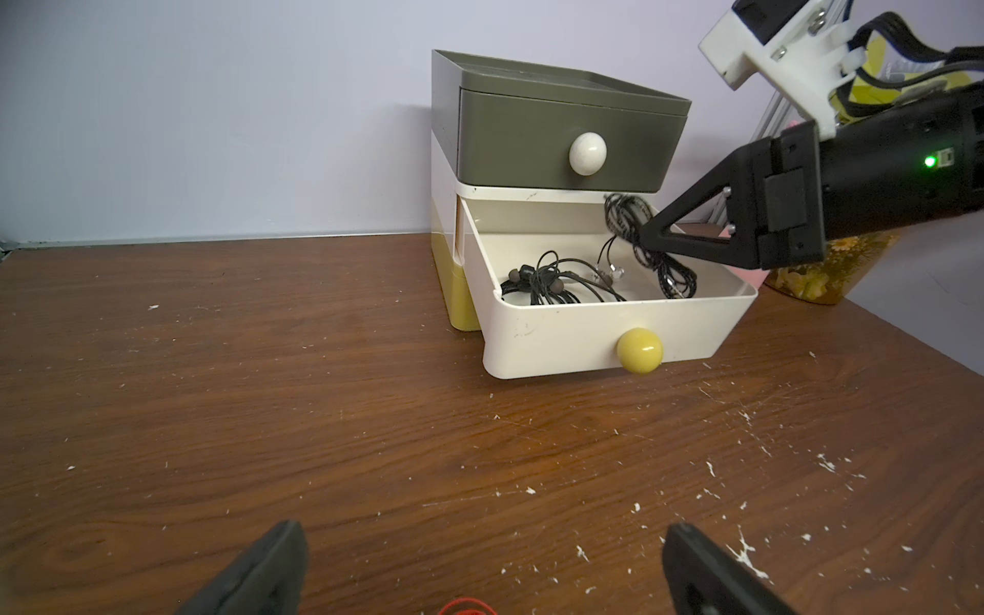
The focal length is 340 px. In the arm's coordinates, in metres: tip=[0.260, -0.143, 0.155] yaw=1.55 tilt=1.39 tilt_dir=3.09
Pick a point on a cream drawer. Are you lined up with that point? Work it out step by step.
Cream drawer: at (558, 330)
Spot straight below the gripper: below the image
Offset right in the image ≈ 0.046 m
Offset up in the image ≈ 0.131 m
Image right, in the arm's axes = (cos(yaw), sin(yaw)) = (cos(1.55), sin(1.55)) = (0.021, 1.000)
Image up, in the arm's axes = (-sin(yaw), cos(yaw)) = (-1.000, 0.021)
Move = offset right × image right + offset up × image up = 0.046 × (0.021, 1.000) + 0.131 × (-1.000, 0.021) = (-0.130, 0.049) m
Target = tip + move = (0.260, -0.143) + (-0.130, 0.049) = (0.130, -0.094) m
Distance to move = √((-0.130)² + 0.049²) = 0.139 m
Lined up (within 0.02 m)? 0.139 ≥ 0.02, so no
